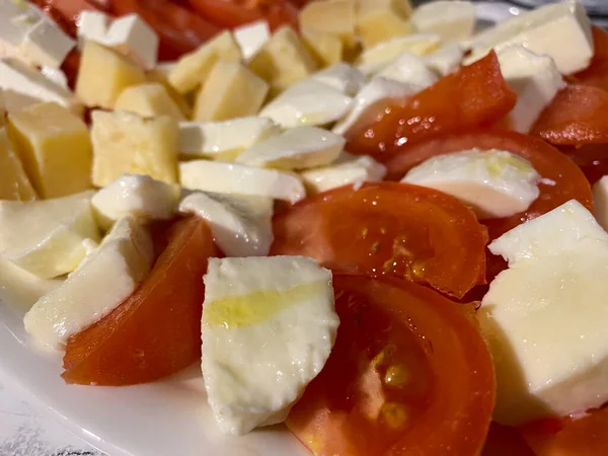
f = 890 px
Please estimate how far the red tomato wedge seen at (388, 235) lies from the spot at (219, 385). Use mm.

About 59 mm.

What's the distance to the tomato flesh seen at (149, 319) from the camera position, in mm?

Roughly 192 mm.

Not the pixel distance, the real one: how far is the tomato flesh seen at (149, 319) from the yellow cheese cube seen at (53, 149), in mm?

70 mm or so.

